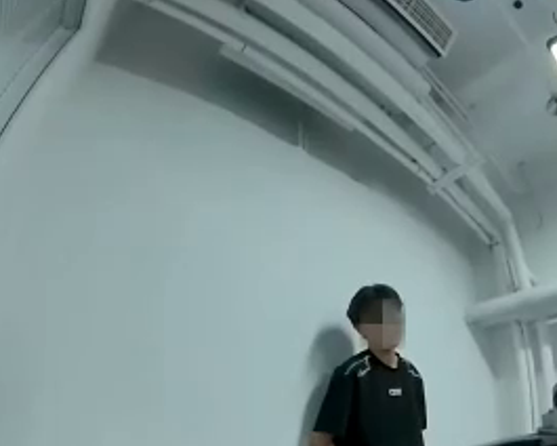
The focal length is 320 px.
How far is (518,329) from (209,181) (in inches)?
92.40

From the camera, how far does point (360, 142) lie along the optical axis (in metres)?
2.163

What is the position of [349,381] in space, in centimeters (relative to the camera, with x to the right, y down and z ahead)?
(25.4, 54.7, 99.8)

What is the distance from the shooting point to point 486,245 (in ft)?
7.919

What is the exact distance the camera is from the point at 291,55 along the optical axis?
1.437 metres

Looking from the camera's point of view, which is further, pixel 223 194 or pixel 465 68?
pixel 465 68

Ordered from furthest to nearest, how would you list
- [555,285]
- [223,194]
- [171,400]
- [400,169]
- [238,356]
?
1. [400,169]
2. [555,285]
3. [223,194]
4. [238,356]
5. [171,400]

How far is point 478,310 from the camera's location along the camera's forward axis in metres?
2.037

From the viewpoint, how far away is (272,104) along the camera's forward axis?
1.799 m

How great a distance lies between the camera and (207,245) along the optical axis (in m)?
1.151

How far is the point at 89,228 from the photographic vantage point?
0.953m

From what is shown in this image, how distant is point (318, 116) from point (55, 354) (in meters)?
1.813

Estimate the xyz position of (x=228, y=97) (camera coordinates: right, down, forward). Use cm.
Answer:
(-24.3, -61.7, 161.8)

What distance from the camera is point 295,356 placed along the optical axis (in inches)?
43.89

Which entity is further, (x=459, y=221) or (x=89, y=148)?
(x=459, y=221)

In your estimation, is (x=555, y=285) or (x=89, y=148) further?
(x=555, y=285)

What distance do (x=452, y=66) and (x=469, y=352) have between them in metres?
1.915

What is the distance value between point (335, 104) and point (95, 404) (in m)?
1.609

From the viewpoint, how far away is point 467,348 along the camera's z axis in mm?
1893

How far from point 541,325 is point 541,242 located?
26.25 inches

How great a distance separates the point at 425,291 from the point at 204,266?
4.649 feet

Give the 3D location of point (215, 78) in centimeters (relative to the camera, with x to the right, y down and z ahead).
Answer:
(-31.0, -72.9, 164.4)

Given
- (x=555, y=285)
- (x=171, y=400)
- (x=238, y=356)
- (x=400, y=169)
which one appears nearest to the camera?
(x=171, y=400)
